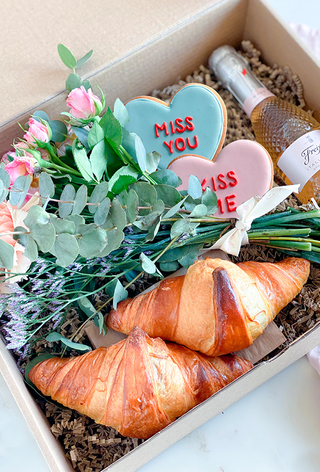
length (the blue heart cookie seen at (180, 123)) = 3.1 inches.
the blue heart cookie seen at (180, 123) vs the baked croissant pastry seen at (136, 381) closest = The baked croissant pastry.
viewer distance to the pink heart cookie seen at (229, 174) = 18.2 inches.
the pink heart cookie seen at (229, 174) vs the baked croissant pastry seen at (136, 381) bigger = The baked croissant pastry.
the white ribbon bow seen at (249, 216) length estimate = 3.3 inches.
